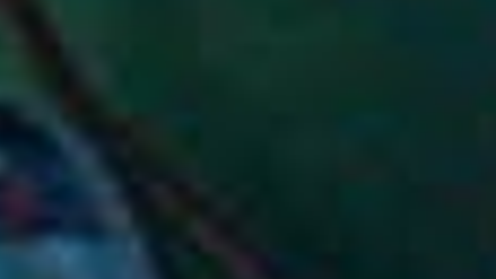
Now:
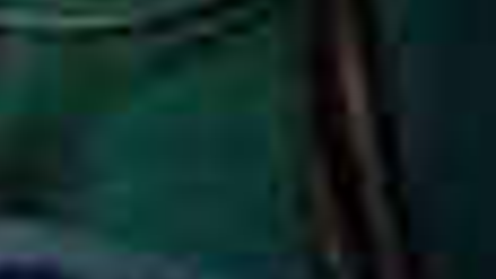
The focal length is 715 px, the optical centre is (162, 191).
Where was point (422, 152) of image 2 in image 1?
[105, 15]
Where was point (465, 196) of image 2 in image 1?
[127, 26]
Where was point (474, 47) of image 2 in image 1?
out of view
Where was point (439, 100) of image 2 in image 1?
out of view
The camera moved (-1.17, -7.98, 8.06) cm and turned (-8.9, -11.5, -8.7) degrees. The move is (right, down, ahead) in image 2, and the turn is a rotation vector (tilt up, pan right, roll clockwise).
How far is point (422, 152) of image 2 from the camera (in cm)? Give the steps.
Match in image 1: (105, 15)
Lens distortion: too large to triangulate
Estimated depth ≈ 12.6 cm
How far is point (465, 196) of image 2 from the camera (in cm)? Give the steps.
Match in image 1: (127, 26)
Lens distortion: too large to triangulate
Estimated depth ≈ 11.7 cm
